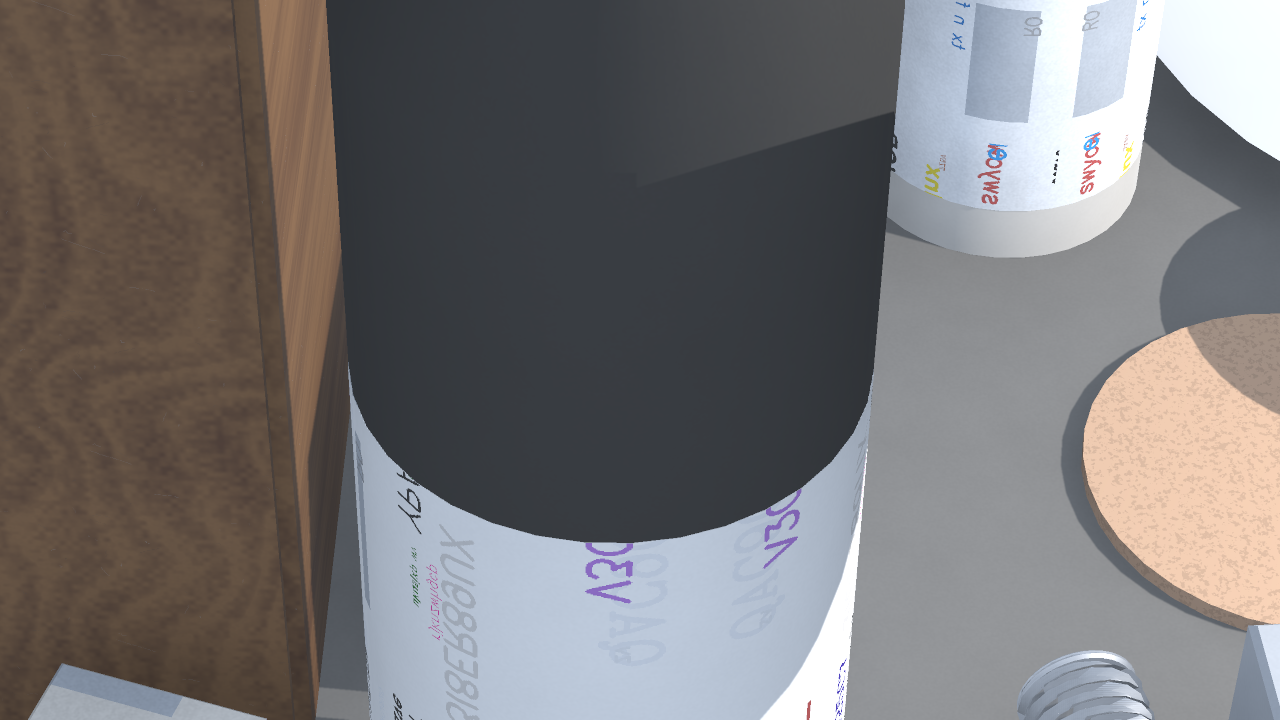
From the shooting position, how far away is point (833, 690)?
0.61 m

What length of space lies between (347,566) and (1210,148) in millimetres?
252

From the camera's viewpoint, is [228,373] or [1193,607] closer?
[228,373]

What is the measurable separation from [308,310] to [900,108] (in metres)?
0.19

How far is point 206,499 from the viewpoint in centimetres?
66.0

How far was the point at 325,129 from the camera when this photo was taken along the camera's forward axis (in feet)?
2.33

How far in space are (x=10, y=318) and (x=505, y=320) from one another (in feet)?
0.49

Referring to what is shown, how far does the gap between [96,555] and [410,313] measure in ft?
0.55

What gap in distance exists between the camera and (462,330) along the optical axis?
20.44 inches

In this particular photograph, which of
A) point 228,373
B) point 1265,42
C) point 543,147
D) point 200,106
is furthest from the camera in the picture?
point 1265,42

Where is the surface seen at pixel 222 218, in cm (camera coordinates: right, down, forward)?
(-7.4, -2.5, 60.9)

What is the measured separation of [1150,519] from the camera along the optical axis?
756 mm

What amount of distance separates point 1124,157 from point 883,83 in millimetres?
318

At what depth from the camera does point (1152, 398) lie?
0.78 m

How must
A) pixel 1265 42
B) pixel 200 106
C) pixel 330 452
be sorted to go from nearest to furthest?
pixel 200 106 → pixel 330 452 → pixel 1265 42

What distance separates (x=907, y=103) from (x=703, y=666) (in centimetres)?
26.8

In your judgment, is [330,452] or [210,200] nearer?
[210,200]

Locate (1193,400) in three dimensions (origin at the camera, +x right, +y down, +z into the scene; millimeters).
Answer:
(127, 9, 783)

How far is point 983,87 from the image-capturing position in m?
0.79

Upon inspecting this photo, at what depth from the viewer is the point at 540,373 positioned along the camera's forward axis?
0.52 metres

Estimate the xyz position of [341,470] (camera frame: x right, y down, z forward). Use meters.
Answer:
(-0.067, 0.025, 0.764)

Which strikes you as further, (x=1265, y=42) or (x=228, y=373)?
(x=1265, y=42)

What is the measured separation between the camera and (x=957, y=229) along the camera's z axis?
82.0 cm
